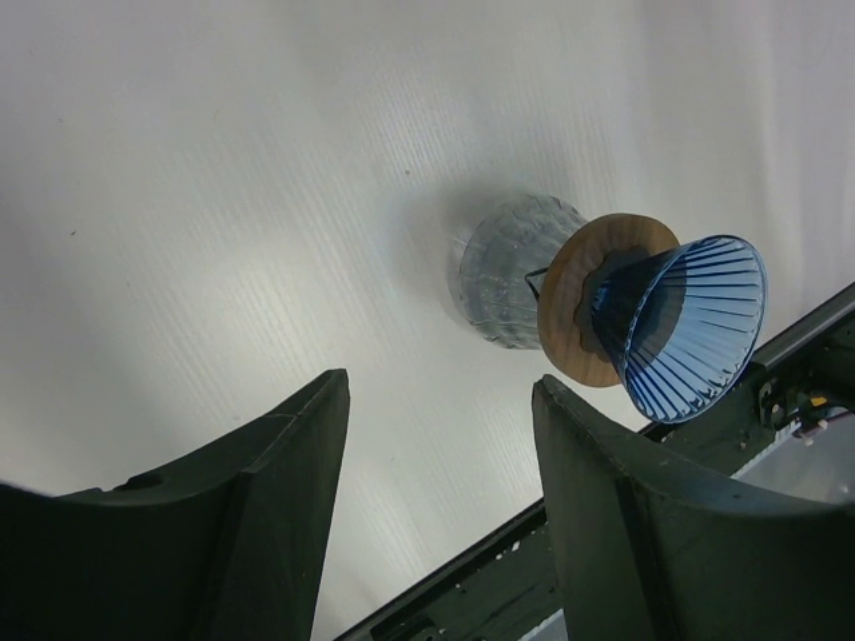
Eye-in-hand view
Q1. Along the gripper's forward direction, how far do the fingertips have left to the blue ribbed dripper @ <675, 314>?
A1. 116 mm

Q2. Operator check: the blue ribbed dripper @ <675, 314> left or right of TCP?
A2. right

